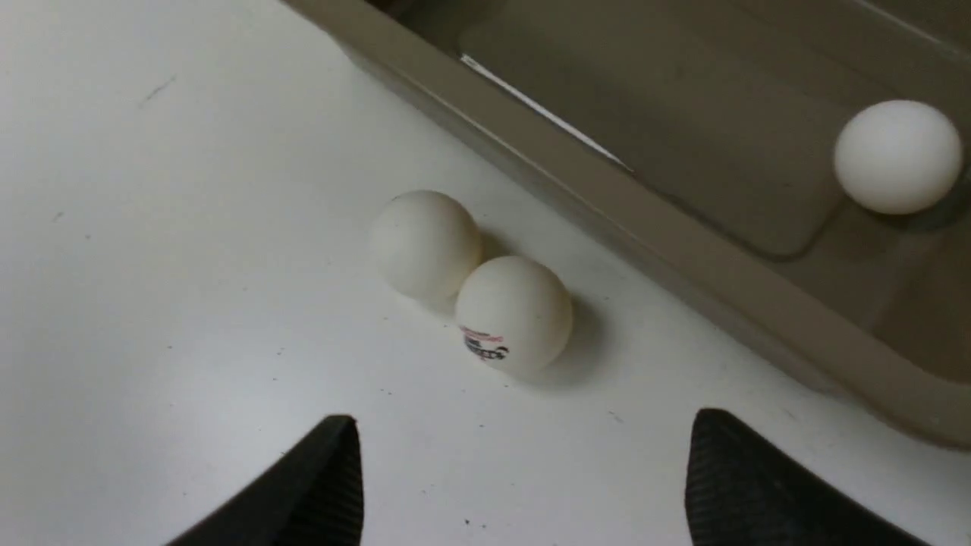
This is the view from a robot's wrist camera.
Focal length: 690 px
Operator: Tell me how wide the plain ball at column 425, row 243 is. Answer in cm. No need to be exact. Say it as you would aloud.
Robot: four centimetres
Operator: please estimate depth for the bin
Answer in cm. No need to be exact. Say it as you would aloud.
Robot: seventeen centimetres
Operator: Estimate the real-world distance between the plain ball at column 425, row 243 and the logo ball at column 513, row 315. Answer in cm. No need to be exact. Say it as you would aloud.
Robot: four centimetres
